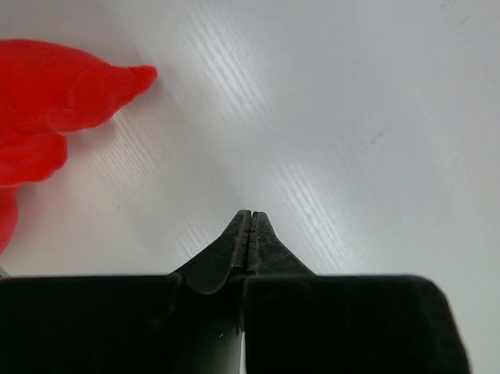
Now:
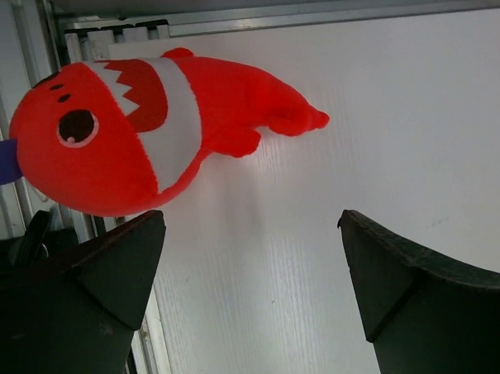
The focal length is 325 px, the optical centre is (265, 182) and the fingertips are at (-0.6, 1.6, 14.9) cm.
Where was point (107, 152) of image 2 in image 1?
out of view
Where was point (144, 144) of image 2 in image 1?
out of view
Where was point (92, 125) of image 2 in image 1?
out of view
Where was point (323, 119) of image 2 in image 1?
[141, 77]
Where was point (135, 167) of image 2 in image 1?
out of view
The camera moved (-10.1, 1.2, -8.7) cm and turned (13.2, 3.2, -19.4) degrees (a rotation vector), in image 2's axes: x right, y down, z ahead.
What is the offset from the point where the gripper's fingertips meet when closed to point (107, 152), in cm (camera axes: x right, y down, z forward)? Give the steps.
Match in image 1: out of view, so can't triangulate
Estimated depth ≈ 18.7 cm
Right of the camera = (x - centre x) × depth / focal length = (107 - 265) × 18.7 / 325 = -9.1 cm
Down from the camera = (y - centre y) × depth / focal length = (152 - 182) × 18.7 / 325 = -1.7 cm
Offset = (right, down, depth) - fingertips = (-9.1, -1.7, 18.7) - (-0.6, 1.6, 14.9) = (-8.5, -3.3, 3.8) cm
Between the fingers? no
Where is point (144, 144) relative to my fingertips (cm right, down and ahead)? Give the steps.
Match in image 1: out of view, so can't triangulate
Estimated depth ≈ 19.2 cm
Right of the camera = (x - centre x) × depth / focal length = (144 - 265) × 19.2 / 325 = -7.1 cm
Down from the camera = (y - centre y) × depth / focal length = (144 - 182) × 19.2 / 325 = -2.2 cm
Offset = (right, down, depth) - fingertips = (-7.1, -2.2, 19.2) - (-0.6, 1.6, 14.9) = (-6.5, -3.8, 4.3) cm
Between the fingers? no
